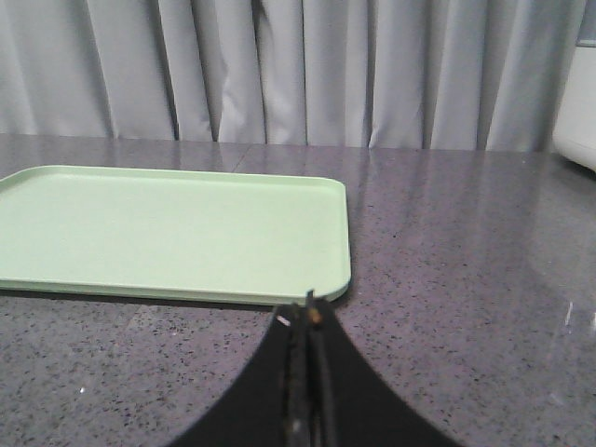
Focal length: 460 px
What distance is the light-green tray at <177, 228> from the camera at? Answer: Around 41.8 cm.
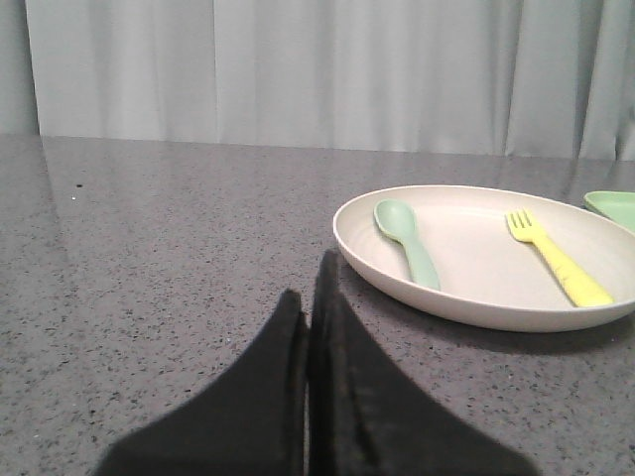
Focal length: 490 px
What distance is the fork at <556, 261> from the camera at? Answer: Around 35.8 cm.
